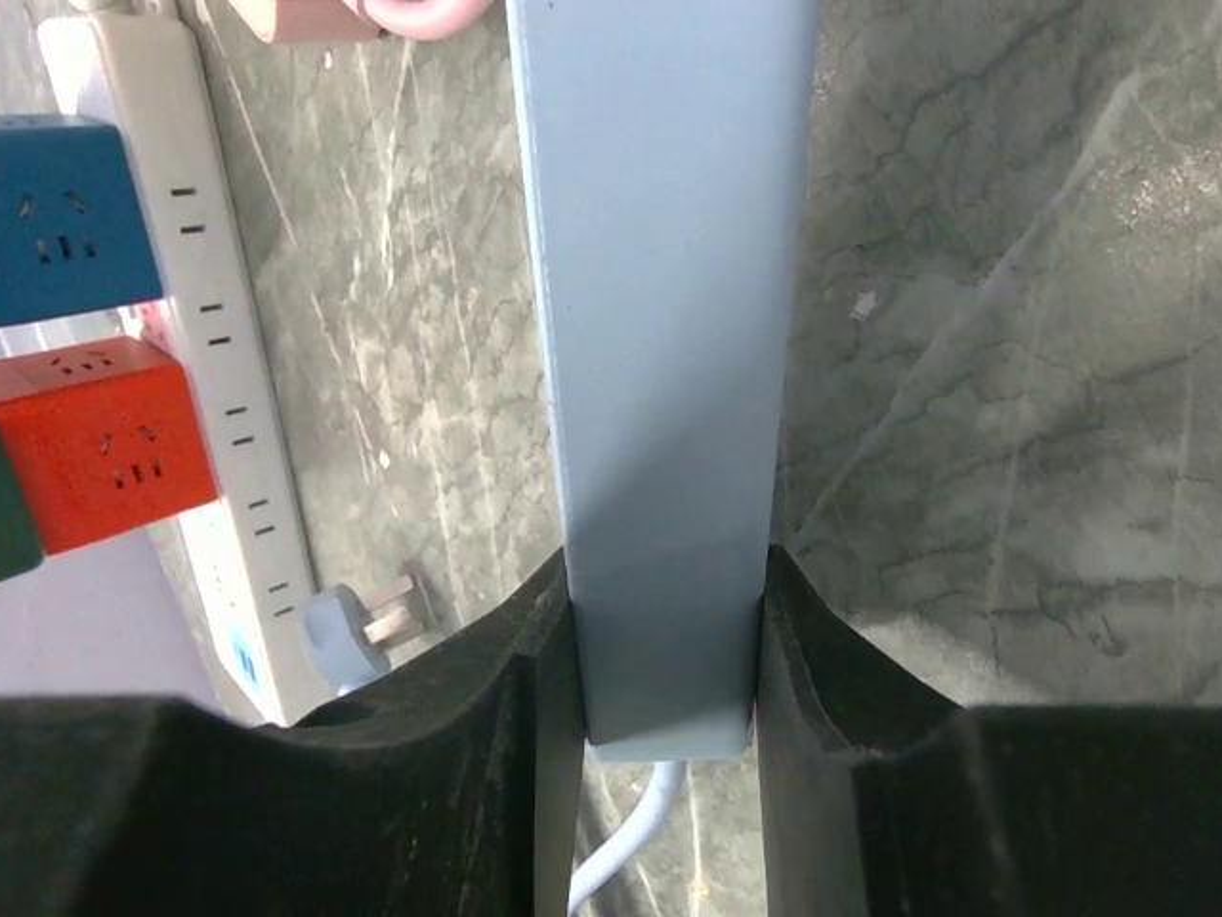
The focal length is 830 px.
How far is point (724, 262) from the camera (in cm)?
8.6
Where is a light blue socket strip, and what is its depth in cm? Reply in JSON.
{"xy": [663, 86], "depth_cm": 7.5}
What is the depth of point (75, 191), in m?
0.27
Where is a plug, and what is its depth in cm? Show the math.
Location: (18, 182)
Edges: (5, 117), (40, 319)
Size in pixels = sqrt((40 - 5)^2 + (319 - 117)^2) = 205 px
True size: about 6.2 cm
Depth = focal length * true size / size in pixels = 830 * 6.2 / 205 = 25.1 cm
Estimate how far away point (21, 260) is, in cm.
26.1
